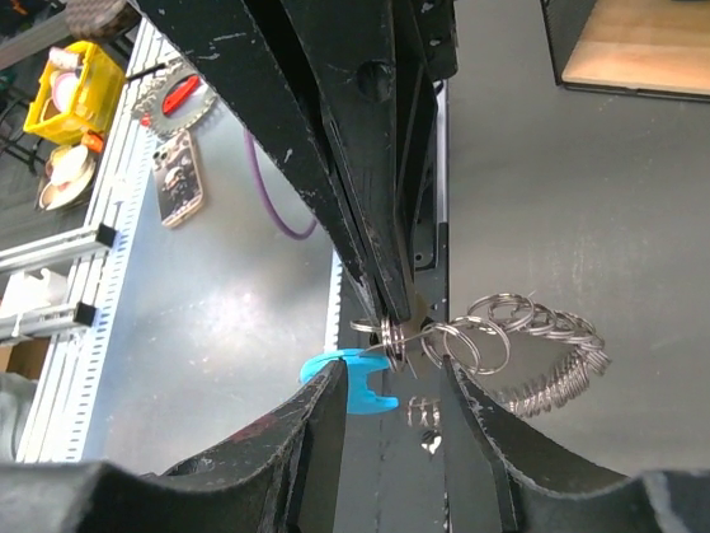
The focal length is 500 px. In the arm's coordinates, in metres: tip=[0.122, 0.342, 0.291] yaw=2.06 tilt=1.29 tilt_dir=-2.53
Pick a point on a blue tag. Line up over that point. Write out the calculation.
Blue tag: pixel (362, 400)
Spot straight below the gripper: (536, 454)
Error right in the picture ≈ -0.038 m
Error up in the picture ≈ 0.005 m
Picture right, in the arm's axes = (cos(yaw), sin(yaw)) = (cos(2.06), sin(2.06)) = (-0.470, 0.883)
Picture up, in the arm's axes = (-sin(yaw), cos(yaw)) = (-0.883, -0.470)
Move = error right × picture right + error up × picture up = -0.038 × (-0.470, 0.883) + 0.005 × (-0.883, -0.470) = (0.013, -0.036) m
Goal = tip + move = (0.122, 0.342) + (0.013, -0.036) = (0.135, 0.306) m
Length of the move = √(0.013² + (-0.036)²) = 0.038 m
Lined up before the move (within 0.02 m)? 0.038 ≥ 0.02, so no
